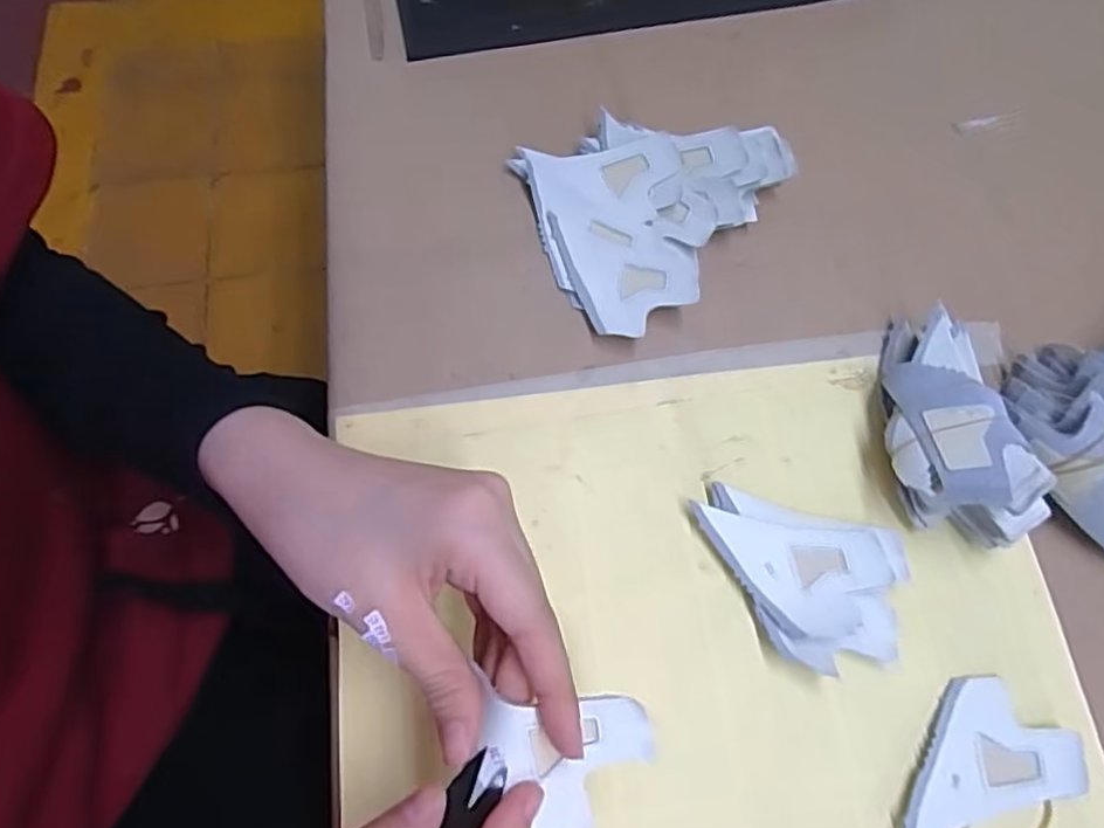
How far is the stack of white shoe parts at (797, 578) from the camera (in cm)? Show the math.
Edges: (690, 516), (907, 579)
Actual size ≈ 9.9 cm
Apparent size = √((907 − 690)² + (579 − 516)²) = 226 px
Focal length ≈ 730 px
Depth = focal length × actual size ÷ apparent size = 730 × 9.9 ÷ 226 = 32.0 cm
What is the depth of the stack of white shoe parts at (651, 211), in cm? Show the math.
Edges: (546, 257), (791, 151)
Actual size ≈ 13.9 cm
Apparent size = √((791 − 546)² + (257 − 151)²) = 267 px
Depth = focal length × actual size ÷ apparent size = 730 × 13.9 ÷ 267 = 38.0 cm
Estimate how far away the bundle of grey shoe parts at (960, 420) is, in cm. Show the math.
Edges: (888, 327), (1016, 543)
Actual size ≈ 11.6 cm
Apparent size = √((1016 − 888)² + (543 − 327)²) = 251 px
Depth = focal length × actual size ÷ apparent size = 730 × 11.6 ÷ 251 = 33.7 cm
